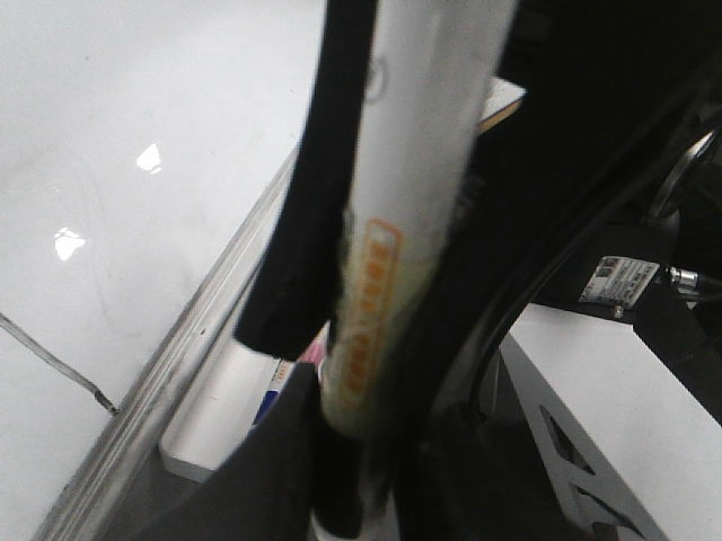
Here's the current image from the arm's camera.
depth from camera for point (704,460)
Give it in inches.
About 15.9 in
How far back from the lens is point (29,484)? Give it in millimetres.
About 189 mm
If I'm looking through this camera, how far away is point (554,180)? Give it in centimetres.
About 7.5 cm
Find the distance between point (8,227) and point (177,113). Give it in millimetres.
About 113 mm
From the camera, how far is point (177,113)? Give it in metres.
About 0.297 m
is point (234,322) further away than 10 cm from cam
Yes
